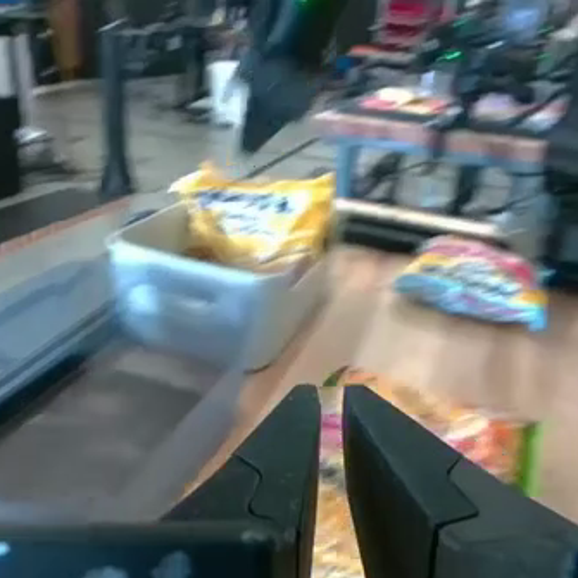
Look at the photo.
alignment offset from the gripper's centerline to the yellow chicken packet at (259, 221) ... left: 0.034 m / down: 0.035 m
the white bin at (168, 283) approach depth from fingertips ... 0.265 m
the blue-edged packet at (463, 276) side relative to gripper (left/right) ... right
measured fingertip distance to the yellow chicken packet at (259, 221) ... 0.394 m
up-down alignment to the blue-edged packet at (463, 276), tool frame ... down: 0.090 m
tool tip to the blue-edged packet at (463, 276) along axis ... 0.411 m
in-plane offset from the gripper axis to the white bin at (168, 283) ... left: 0.090 m / down: 0.053 m
